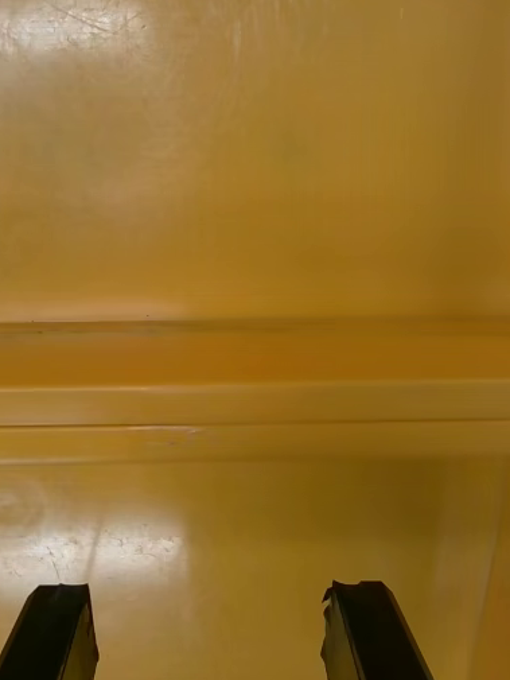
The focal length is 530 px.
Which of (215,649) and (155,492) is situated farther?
(215,649)

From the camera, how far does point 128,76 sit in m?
0.207

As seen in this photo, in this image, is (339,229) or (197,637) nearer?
(339,229)

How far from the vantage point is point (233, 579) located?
0.279 m

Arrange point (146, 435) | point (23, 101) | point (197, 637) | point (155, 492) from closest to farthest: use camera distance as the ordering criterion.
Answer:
1. point (146, 435)
2. point (23, 101)
3. point (155, 492)
4. point (197, 637)

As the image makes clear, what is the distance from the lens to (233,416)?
0.598 feet

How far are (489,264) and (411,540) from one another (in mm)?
144

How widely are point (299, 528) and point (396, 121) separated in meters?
0.196

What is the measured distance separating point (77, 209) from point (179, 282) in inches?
2.08

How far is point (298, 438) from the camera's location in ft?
0.612

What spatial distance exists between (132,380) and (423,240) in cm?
13.9

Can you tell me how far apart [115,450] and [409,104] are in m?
0.177

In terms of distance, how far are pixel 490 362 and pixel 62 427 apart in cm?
15.5

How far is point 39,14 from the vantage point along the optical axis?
198mm

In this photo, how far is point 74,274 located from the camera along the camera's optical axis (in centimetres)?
22.7

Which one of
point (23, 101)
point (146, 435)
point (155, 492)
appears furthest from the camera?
point (155, 492)

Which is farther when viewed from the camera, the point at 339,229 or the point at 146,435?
the point at 339,229

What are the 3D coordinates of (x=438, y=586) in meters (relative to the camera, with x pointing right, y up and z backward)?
(0.098, -0.133, -0.289)

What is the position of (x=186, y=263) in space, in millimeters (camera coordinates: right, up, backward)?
(-30, 33, -229)

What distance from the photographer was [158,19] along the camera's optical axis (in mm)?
202

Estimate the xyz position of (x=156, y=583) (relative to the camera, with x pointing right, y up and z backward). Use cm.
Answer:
(-5.3, -13.1, -27.7)

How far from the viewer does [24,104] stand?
207mm

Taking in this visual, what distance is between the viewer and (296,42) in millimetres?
208
